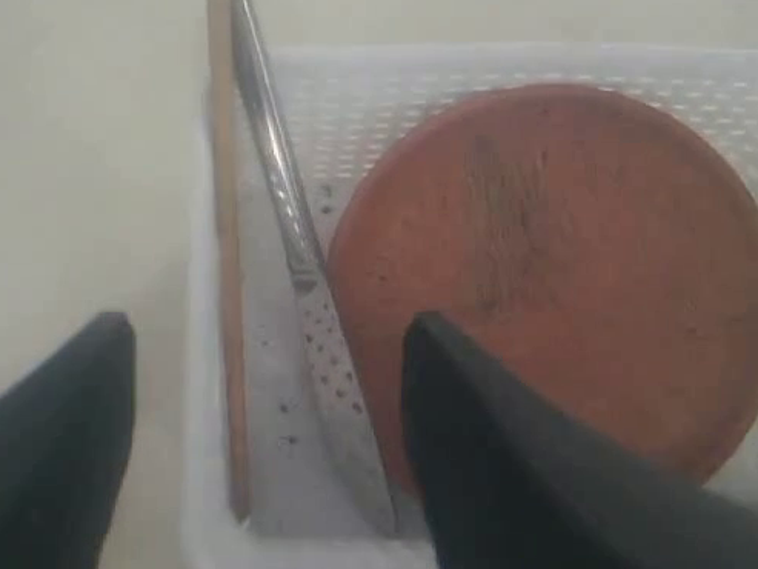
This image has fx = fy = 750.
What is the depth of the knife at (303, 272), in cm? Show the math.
Real size ~ 17.4 cm
Opposite edges: (232, 19), (375, 527)
Apparent size = sqrt((375 - 232)**2 + (527 - 19)**2) = 528 px
Depth = focal length * real size / apparent size = 750 * 17.4 / 528 = 24.7 cm
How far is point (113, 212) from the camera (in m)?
0.30
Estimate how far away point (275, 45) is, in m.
0.33
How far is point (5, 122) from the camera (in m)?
0.31
